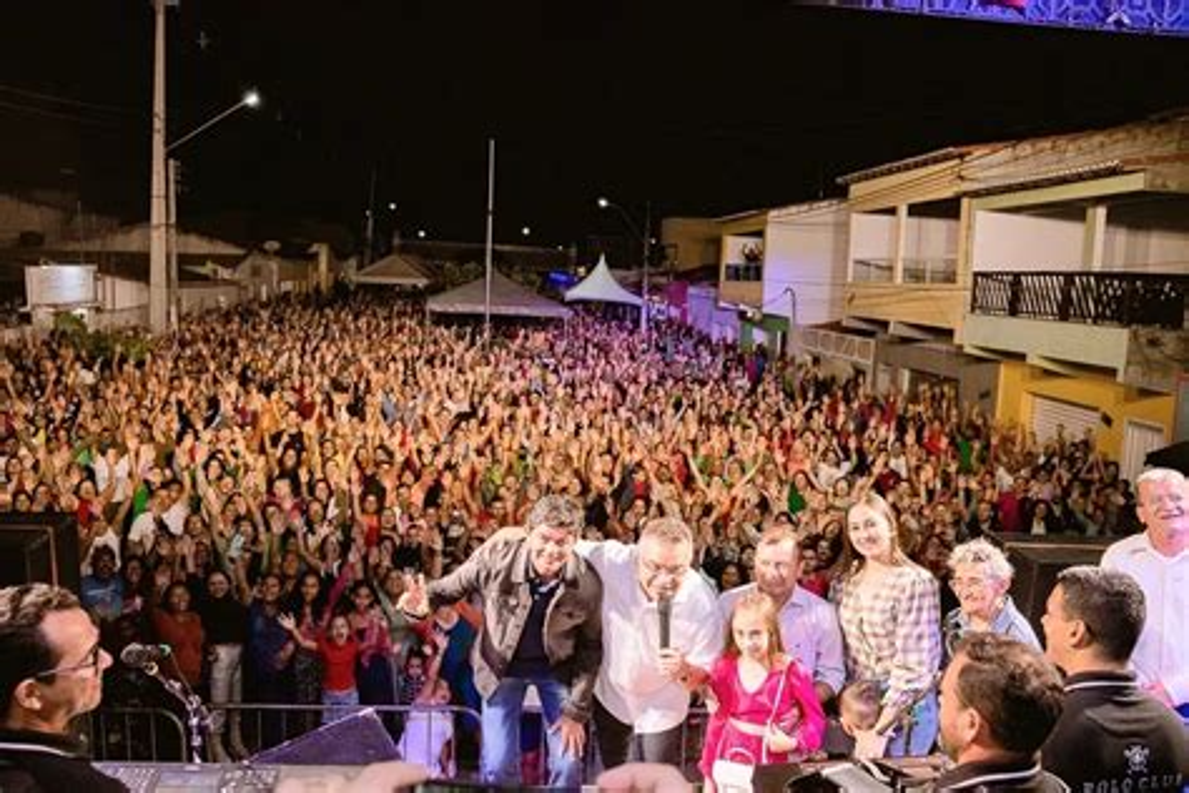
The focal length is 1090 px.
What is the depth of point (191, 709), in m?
3.26
